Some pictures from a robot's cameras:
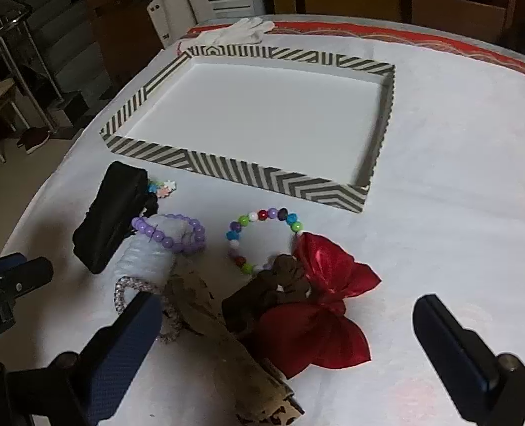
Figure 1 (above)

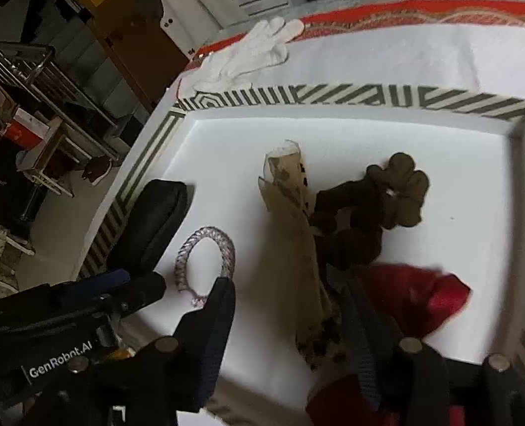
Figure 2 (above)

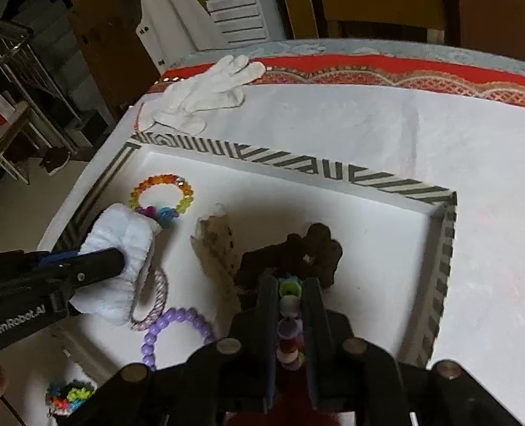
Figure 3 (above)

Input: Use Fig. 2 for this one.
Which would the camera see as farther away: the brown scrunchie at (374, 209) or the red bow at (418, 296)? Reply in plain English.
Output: The brown scrunchie is deeper.
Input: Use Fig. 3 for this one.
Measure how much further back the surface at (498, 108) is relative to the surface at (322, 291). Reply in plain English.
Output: My estimate is 0.043 m.
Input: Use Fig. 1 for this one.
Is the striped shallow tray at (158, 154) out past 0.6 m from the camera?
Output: No
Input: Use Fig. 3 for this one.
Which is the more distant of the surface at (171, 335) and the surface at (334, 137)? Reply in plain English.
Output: The surface at (334, 137), by depth.
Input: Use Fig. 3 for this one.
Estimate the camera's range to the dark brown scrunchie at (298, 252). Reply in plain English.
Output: It's roughly 0.203 m from the lens.
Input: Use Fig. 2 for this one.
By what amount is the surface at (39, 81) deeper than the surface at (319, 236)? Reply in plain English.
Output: About 1.357 m.
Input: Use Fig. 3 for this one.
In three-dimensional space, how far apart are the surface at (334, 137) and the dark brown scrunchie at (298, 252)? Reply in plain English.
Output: Roughly 0.138 m.
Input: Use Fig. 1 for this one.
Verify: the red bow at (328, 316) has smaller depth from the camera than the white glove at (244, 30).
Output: Yes
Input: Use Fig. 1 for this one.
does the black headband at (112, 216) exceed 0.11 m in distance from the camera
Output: Yes
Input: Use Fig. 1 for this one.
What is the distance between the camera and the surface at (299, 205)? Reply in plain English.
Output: I'd say 0.282 m.
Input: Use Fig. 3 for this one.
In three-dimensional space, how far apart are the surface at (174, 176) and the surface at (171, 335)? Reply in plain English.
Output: Roughly 0.160 m.
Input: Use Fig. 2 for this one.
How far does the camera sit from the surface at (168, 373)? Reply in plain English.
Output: Depth: 0.070 m.
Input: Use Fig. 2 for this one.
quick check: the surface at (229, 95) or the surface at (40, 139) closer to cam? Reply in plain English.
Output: The surface at (229, 95) is closer.
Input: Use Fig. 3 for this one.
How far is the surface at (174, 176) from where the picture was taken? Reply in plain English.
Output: The camera is 0.306 m from the surface at (174, 176).
